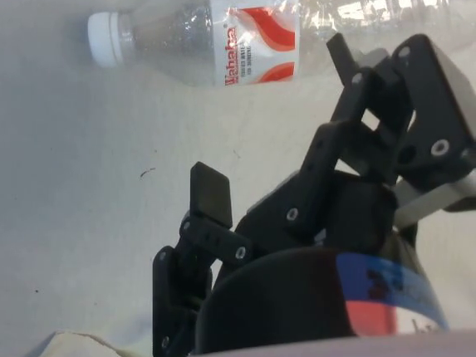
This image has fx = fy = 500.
(1) Which direction would be a mistaken instruction for sliding from the white cap at pixel x=104, y=35 over to the bottle at pixel x=208, y=29 in this image, left or right?
A: left
B: right
Solution: A
(2) In a mirror-image copy of the picture, is the white cap at pixel x=104, y=35 farther right than the bottle at pixel x=208, y=29?
A: yes
B: no
Solution: A
